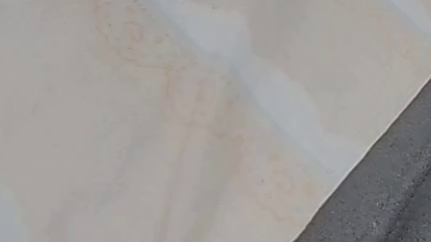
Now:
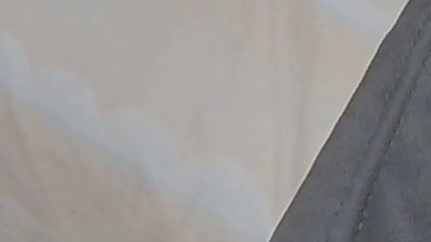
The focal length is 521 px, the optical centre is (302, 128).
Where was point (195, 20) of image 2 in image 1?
[102, 88]
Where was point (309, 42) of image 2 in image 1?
[230, 155]
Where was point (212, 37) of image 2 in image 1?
[115, 116]
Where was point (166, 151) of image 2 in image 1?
out of view
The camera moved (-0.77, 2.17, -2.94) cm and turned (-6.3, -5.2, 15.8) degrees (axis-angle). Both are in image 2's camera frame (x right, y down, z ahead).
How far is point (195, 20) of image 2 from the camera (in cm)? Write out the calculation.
Match in image 1: (102, 88)
Lens distortion: too large to triangulate
Depth ≈ 15.5 cm
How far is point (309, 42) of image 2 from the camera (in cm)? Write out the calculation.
Match in image 1: (230, 155)
Lens distortion: small
Without the rotation = (230, 155) rotated by (6.3, 5.2, -15.8) degrees = (279, 110)
Disparity in y = 110 - 42 = 68 px
Pixels from centre = 110 - 128 = -18 px
Depth = (focal length · move down - pixels from centre · move ahead) / disparity = (521 · 2.17 - (-18) · (-2.94)) / 68 = (1130.57 - 52.92) / 68 = 1077.65 / 68 = 15.8 cm
